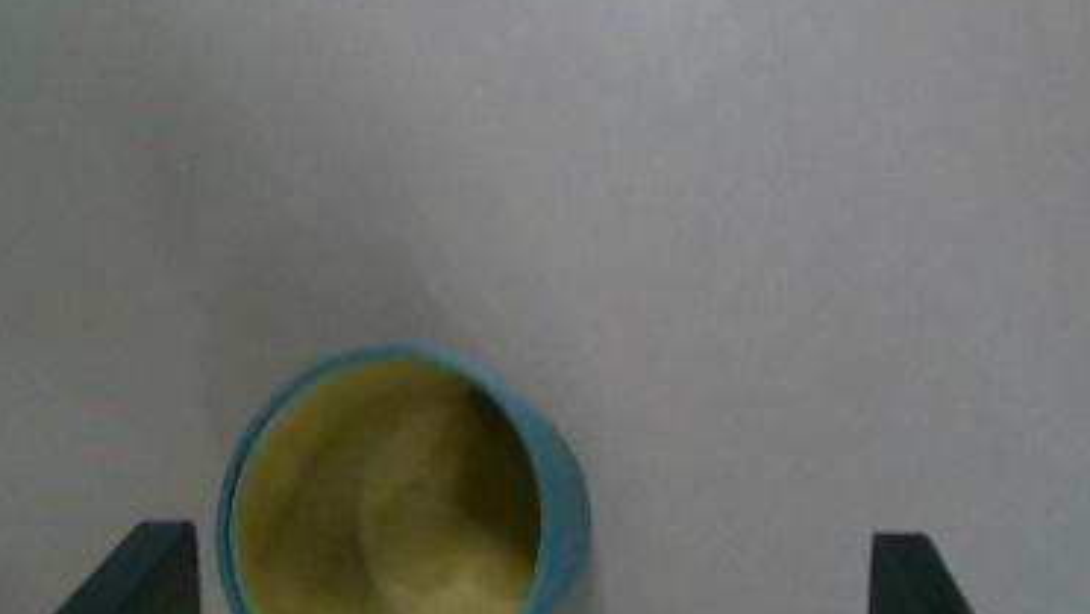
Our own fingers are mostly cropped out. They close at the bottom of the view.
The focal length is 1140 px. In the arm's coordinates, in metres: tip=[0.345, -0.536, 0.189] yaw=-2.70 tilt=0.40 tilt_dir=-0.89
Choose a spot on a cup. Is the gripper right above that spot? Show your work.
Cup: at (380, 518)
Going straight down, the gripper lands at: (643, 552)
Offset right in the image ≈ -0.081 m
Offset up in the image ≈ 0.012 m
Image right, in the arm's axes = (cos(yaw), sin(yaw)) = (cos(-2.70), sin(-2.70)) = (-0.904, -0.427)
Image up, in the arm's axes = (-sin(yaw), cos(yaw)) = (0.427, -0.904)
Move = offset right × image right + offset up × image up = -0.081 × (-0.904, -0.427) + 0.012 × (0.427, -0.904) = (0.078, 0.024) m
Target = tip + move = (0.345, -0.536) + (0.078, 0.024) = (0.423, -0.512) m
Distance to move = √(0.078² + 0.024²) = 0.082 m
Lined up (within 0.02 m)? 0.082 ≥ 0.02, so no
